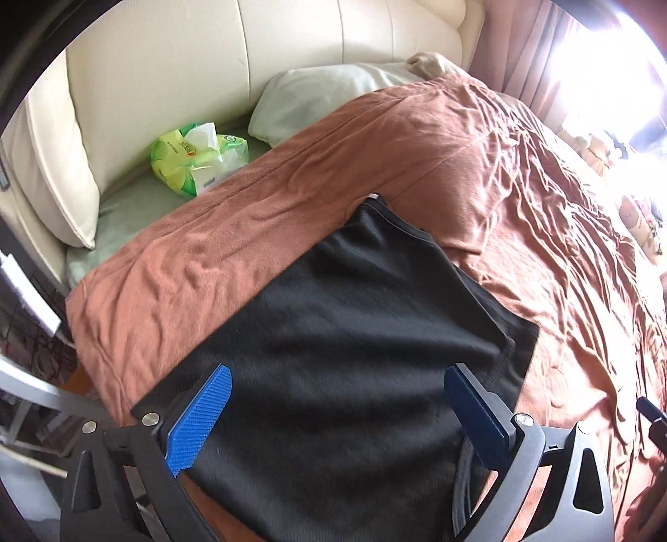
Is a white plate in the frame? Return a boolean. False
Depth reading at the rust-brown blanket at 541,249 in metres? ~0.310 m.
Which is more close to camera, the folded garment at 334,333 or point 507,256? The folded garment at 334,333.
